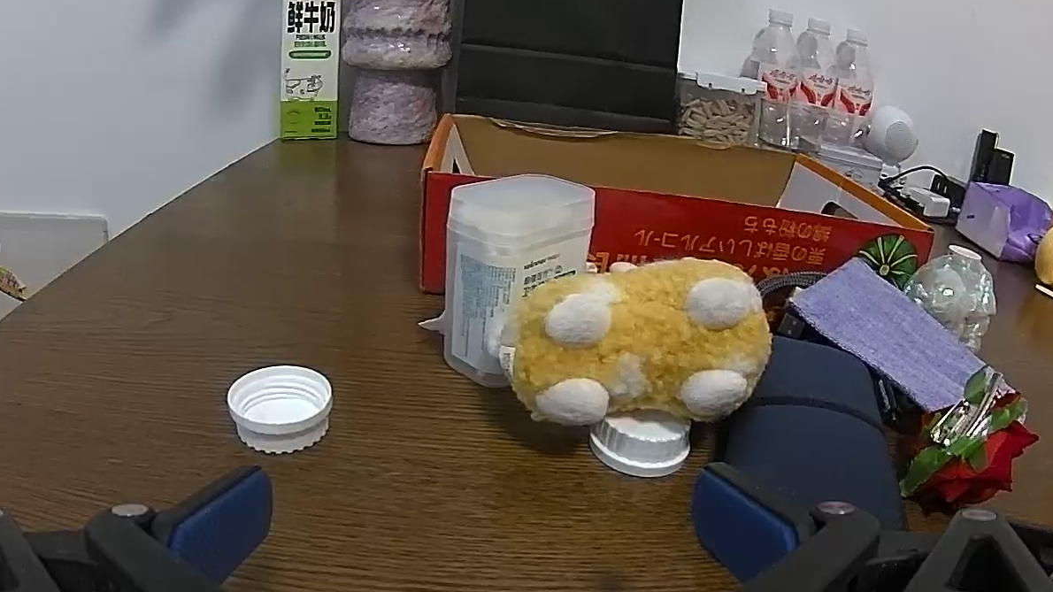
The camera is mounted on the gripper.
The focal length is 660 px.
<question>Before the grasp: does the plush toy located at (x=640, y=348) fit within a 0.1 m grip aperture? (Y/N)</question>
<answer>Y</answer>
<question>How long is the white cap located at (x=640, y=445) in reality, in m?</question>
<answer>0.039 m</answer>
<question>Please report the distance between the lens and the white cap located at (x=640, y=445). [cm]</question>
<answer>23.8 cm</answer>
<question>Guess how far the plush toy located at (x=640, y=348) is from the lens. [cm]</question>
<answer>22.8 cm</answer>
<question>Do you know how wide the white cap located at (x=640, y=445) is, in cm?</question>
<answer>2.4 cm</answer>
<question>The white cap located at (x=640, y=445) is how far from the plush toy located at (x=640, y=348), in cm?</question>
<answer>3.9 cm</answer>
